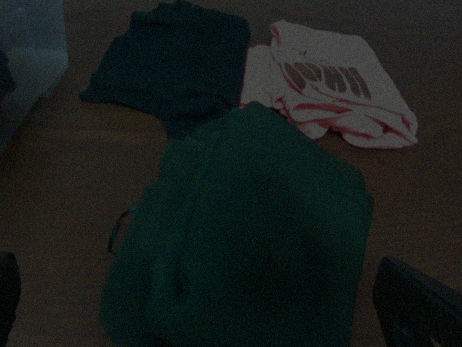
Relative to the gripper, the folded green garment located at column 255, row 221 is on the right.
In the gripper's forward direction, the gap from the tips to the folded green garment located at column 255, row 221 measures 8.3 cm.
